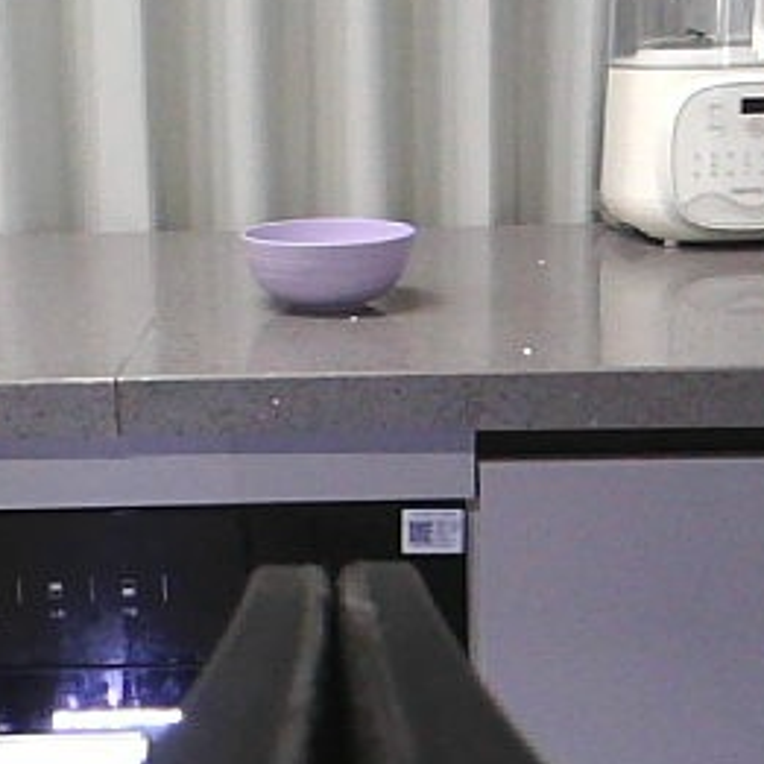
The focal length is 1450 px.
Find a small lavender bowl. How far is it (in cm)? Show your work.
Position in the image: (317, 264)
Endpoints: (250, 264), (405, 264)
Apparent size = 405 - 250 = 155 px
True size ≈ 11.5 cm
Depth = focal length · true size / apparent size = 1450 · 11.5 / 155 = 107.6 cm
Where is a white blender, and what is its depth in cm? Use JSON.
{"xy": [721, 147], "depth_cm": 129.7}
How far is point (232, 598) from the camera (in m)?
0.948
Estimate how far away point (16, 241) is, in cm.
147.3
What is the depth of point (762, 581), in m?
0.938
